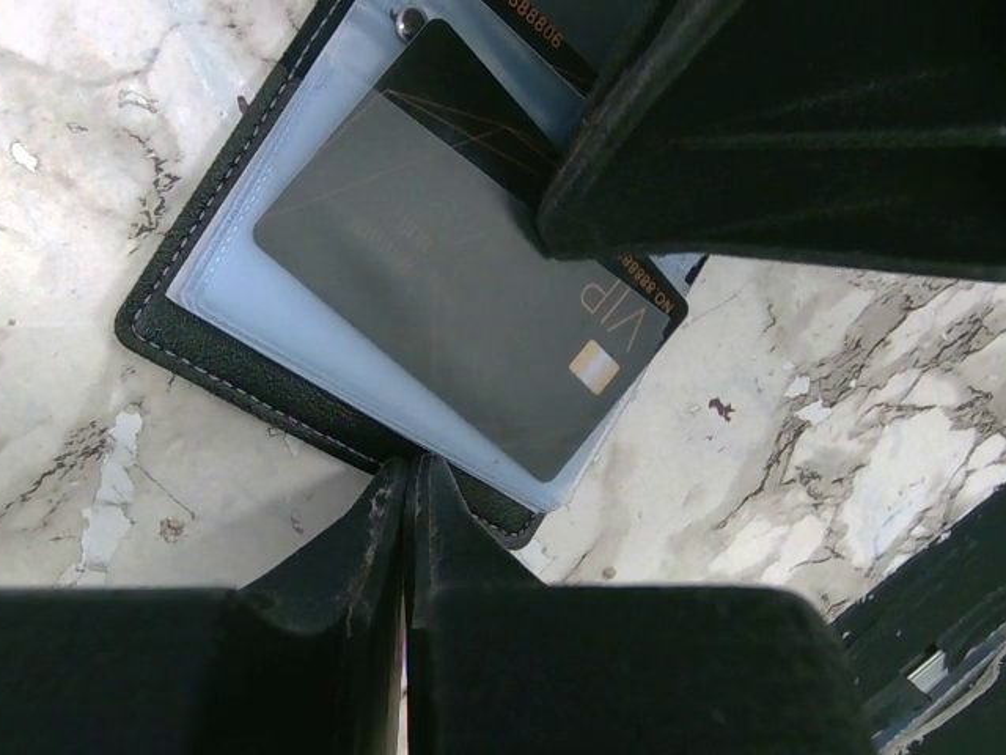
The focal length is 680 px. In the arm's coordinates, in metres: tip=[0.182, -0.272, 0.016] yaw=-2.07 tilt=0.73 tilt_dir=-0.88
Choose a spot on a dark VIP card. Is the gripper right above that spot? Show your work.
Dark VIP card: at (398, 227)
Going straight down, the gripper lands at: (407, 464)
Gap right in the image ≈ -0.005 m
Gap up in the image ≈ 0.052 m
Image right, in the arm's axes = (cos(yaw), sin(yaw)) = (cos(-2.07), sin(-2.07)) = (-0.479, -0.878)
Image up, in the arm's axes = (-sin(yaw), cos(yaw)) = (0.878, -0.479)
Move = gap right × image right + gap up × image up = -0.005 × (-0.479, -0.878) + 0.052 × (0.878, -0.479) = (0.048, -0.021) m
Goal = tip + move = (0.182, -0.272) + (0.048, -0.021) = (0.230, -0.293) m
Length of the move = √(0.048² + (-0.021)²) = 0.052 m
Lined up (within 0.02 m)? 0.052 ≥ 0.02, so no
